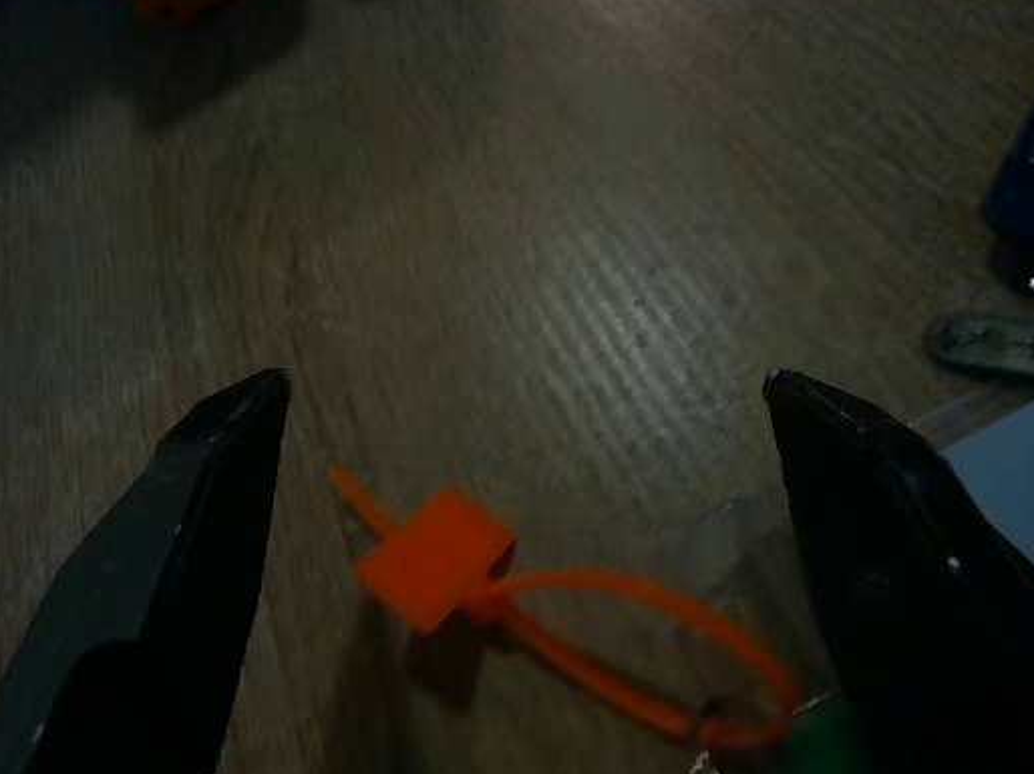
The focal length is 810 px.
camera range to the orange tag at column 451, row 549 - 5 inches.
